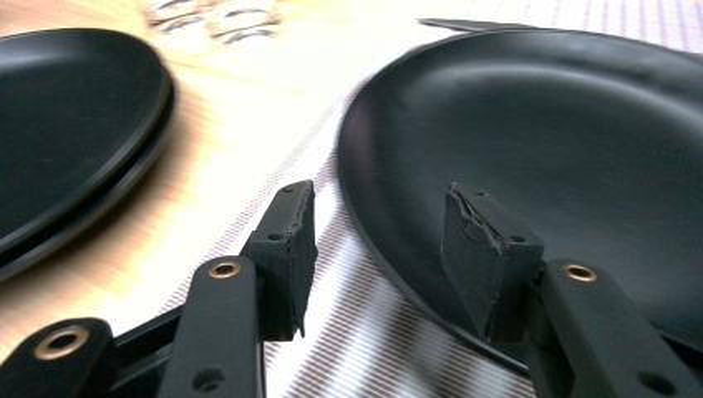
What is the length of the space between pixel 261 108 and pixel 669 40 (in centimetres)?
29.2

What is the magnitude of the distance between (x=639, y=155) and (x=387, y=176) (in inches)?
4.94

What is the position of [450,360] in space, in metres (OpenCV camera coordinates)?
(0.036, 0.059, 0.130)

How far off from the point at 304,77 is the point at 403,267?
17.7cm

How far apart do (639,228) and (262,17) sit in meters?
0.282

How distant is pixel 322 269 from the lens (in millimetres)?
157

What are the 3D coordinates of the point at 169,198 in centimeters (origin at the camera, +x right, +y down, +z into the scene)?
(-9.6, 0.0, 19.2)

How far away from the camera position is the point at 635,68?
0.199 metres

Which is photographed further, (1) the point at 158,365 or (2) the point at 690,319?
(2) the point at 690,319

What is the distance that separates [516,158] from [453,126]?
3.7cm

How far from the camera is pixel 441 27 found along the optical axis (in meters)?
0.290

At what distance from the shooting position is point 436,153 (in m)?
0.187

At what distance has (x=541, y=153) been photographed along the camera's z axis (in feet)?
0.606

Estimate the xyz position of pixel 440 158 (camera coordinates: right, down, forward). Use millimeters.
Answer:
(46, -21, 185)

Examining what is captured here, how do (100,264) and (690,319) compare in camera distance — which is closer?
(690,319)

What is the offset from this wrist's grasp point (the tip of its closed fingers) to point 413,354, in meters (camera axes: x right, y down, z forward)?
(0.014, 0.051, 0.020)

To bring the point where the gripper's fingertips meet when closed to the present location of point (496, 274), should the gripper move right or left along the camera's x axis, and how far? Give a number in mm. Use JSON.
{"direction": "right", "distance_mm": 21}

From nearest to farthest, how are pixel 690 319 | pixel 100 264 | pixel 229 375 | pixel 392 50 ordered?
pixel 229 375, pixel 690 319, pixel 100 264, pixel 392 50

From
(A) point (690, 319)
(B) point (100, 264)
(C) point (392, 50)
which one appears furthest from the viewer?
(C) point (392, 50)

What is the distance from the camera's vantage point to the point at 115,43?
0.780 ft

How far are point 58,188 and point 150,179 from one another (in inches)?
1.60

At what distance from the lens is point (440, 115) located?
0.204 m

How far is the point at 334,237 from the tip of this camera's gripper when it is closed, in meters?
0.059

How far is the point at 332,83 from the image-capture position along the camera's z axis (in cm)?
25.0

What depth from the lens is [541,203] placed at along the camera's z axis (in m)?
0.165

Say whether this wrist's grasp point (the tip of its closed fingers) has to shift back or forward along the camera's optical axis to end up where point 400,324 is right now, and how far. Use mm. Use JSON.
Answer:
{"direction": "forward", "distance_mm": 27}
